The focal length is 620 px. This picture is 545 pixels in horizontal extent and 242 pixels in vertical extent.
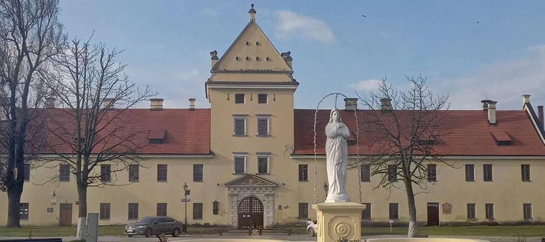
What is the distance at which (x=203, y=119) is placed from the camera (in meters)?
46.9

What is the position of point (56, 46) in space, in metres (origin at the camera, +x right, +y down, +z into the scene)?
(-13.19, -4.56, 37.66)

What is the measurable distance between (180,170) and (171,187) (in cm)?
137

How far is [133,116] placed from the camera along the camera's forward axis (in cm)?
4675

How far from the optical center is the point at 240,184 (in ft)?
142

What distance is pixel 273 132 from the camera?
44.1 m

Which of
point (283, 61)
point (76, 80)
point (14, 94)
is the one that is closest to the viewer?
point (76, 80)

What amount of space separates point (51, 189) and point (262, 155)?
49.2 ft

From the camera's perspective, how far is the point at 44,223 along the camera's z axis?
141ft

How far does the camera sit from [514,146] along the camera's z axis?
1784 inches

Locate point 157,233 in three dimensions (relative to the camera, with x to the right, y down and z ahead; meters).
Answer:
(-6.50, 6.33, 34.81)

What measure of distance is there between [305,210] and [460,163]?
1175 centimetres

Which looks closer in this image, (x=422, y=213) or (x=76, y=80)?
(x=76, y=80)

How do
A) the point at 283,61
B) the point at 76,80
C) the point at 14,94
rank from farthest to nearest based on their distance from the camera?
the point at 283,61 > the point at 14,94 > the point at 76,80

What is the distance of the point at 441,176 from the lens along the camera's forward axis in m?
44.6

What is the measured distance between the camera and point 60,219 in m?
43.1

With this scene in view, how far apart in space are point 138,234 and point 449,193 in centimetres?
2266

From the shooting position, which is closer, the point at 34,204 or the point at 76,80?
the point at 76,80

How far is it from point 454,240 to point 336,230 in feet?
12.1

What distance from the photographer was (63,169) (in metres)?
43.8

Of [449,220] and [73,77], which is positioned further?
[449,220]

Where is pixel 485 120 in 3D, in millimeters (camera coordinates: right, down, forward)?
(16467, -70, 47812)

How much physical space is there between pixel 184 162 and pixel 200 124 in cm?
367
